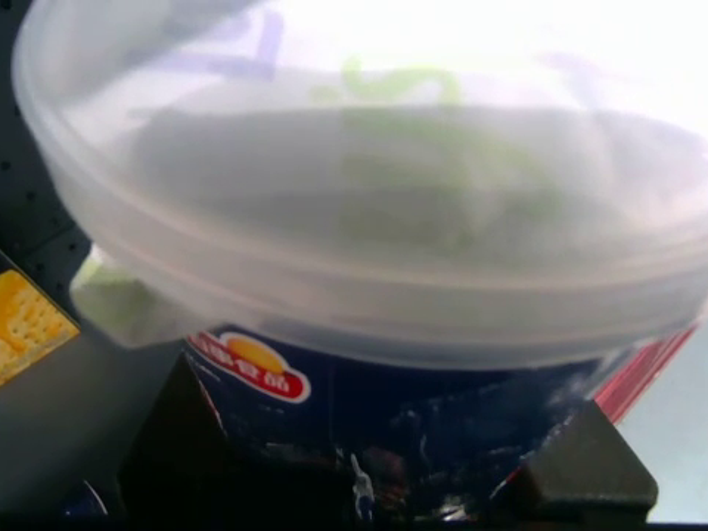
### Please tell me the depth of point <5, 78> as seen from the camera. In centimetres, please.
24.5

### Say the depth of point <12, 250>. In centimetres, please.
29.4

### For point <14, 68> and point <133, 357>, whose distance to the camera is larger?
point <133, 357>

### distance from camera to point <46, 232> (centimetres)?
30.4

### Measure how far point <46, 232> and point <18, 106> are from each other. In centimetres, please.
8.3

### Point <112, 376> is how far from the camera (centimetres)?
30.5

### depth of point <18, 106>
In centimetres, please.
25.6

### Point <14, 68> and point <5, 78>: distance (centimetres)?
0.7

